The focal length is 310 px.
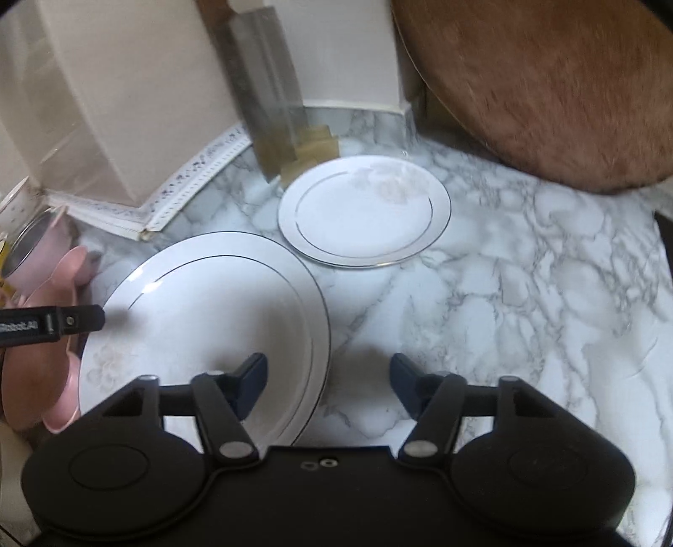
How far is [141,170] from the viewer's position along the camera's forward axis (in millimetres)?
214

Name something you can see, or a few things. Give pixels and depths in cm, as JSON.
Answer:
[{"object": "marble worktop", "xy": [526, 295], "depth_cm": 20.7}, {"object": "smaller plate", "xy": [364, 219], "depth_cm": 27.5}]

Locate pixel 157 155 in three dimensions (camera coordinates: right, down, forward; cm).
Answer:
(-14.8, -11.2, 22.3)

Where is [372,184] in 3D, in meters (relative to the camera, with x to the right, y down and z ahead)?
(0.042, -0.101, 0.301)

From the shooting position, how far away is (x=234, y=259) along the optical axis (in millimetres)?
240

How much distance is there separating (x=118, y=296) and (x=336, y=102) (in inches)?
12.18

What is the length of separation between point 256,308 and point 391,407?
0.388 ft

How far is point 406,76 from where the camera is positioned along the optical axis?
27.9cm

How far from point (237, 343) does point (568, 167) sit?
371 mm

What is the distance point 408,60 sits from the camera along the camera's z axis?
26.6cm

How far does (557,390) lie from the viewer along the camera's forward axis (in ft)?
0.53

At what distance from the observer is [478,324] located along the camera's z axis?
0.20 m

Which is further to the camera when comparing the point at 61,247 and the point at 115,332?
the point at 61,247

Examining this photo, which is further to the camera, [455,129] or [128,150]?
[455,129]

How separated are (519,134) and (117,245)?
1.480 ft

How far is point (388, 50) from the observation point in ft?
0.81

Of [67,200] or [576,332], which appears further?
[67,200]

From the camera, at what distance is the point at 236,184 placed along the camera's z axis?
1.014 ft
